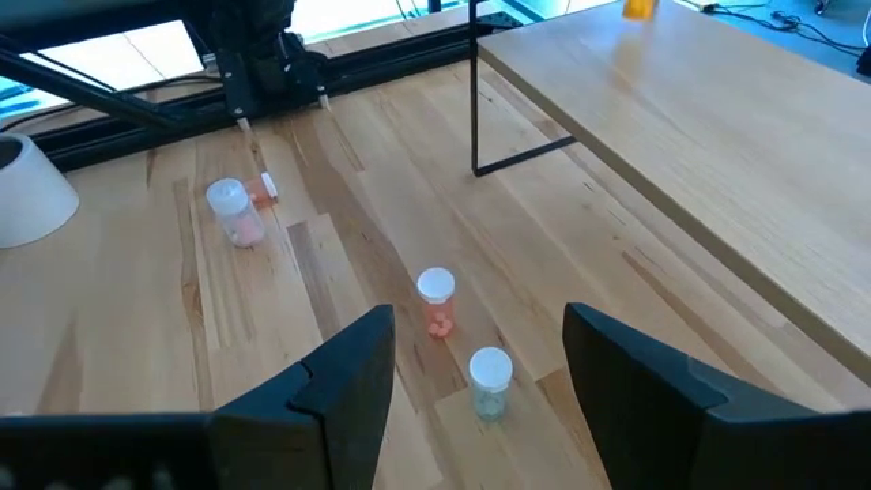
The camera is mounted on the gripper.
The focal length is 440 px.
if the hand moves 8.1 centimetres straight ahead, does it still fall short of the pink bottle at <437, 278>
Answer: Yes.
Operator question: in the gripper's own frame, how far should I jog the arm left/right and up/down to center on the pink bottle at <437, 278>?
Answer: Left by 1.6 centimetres and down by 7.7 centimetres.
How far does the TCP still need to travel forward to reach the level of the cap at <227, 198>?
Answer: 28.7 centimetres.
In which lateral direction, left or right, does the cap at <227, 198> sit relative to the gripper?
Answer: Left.
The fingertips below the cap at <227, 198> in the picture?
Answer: Yes.
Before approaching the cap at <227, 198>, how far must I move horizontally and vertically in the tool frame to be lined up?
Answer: Left by 20.5 centimetres and down by 4.2 centimetres.
